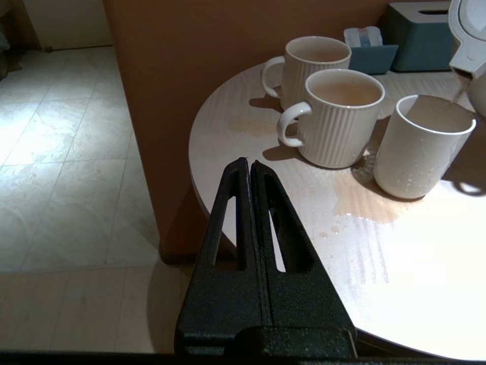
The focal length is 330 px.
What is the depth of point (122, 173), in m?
1.56
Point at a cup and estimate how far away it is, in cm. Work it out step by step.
Position in the image: (411, 148)
Edge pixels: (390, 194), (444, 99)
Size in the image = √((444 − 390)² + (194 − 99)²) = 109 px
Real size ≈ 12.0 cm
Depth = focal length × real size ÷ size in the image = 330 × 12.0 ÷ 109 = 36.3 cm
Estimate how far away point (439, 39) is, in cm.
57.3
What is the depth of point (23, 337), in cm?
105.4
